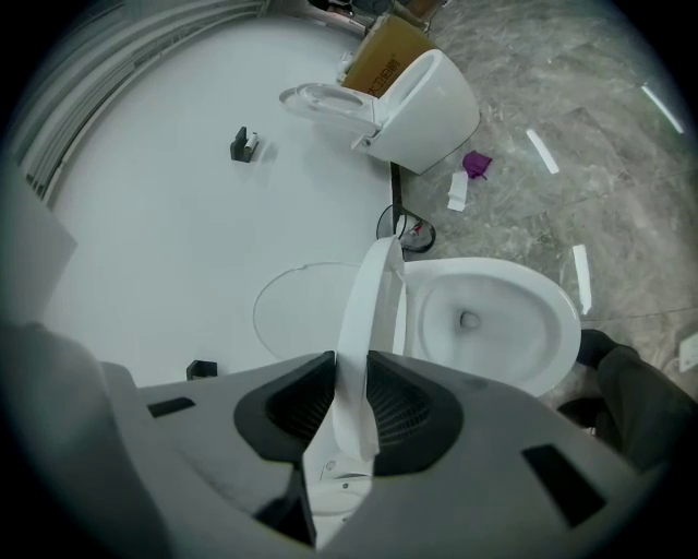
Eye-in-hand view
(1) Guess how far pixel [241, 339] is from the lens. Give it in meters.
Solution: 0.630 meters
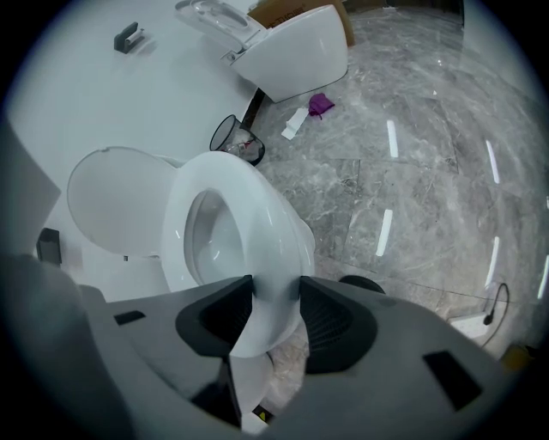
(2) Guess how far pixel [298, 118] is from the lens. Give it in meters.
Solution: 0.648 meters
